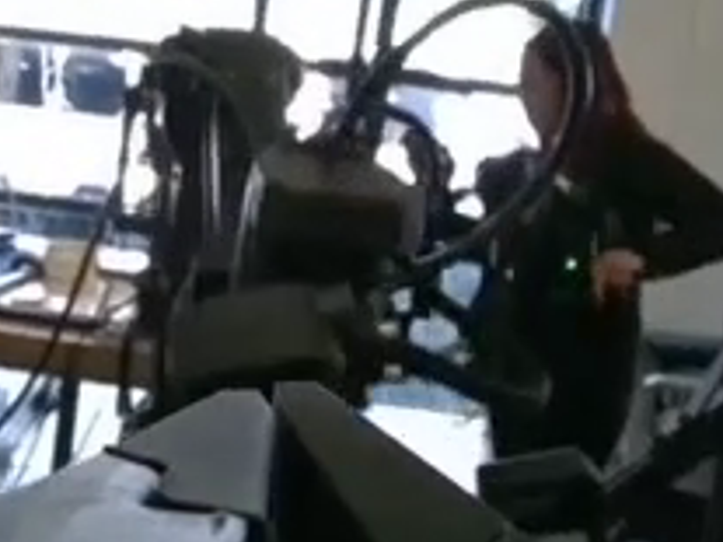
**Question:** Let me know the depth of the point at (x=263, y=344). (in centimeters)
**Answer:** The point at (x=263, y=344) sits about 34.0 cm away.

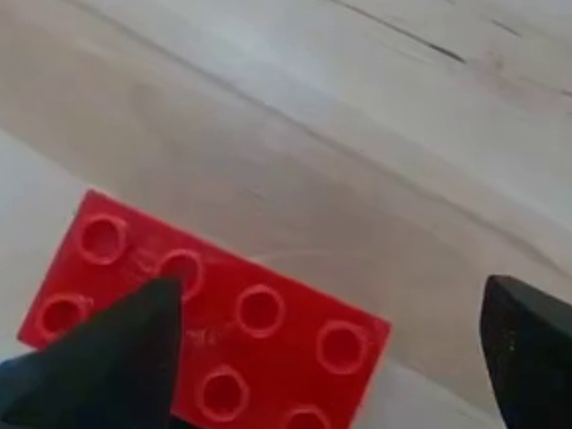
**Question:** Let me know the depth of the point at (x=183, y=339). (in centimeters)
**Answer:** The point at (x=183, y=339) sits about 11.5 cm away.

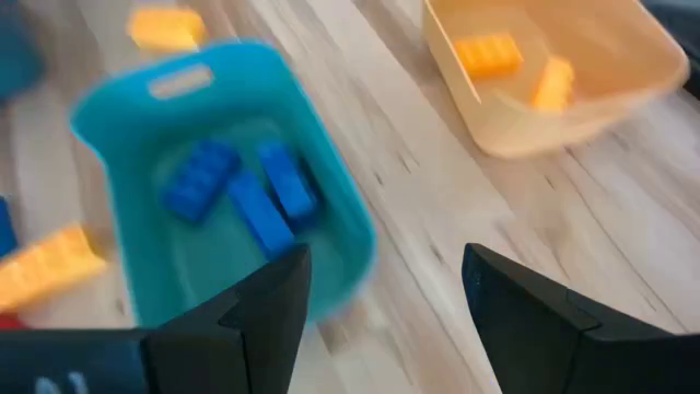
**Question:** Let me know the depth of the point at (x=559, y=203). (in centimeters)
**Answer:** The point at (x=559, y=203) sits about 28.5 cm away.

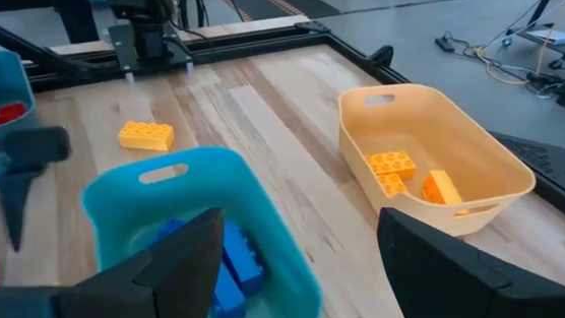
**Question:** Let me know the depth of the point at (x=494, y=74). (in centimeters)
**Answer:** The point at (x=494, y=74) sits about 269.7 cm away.

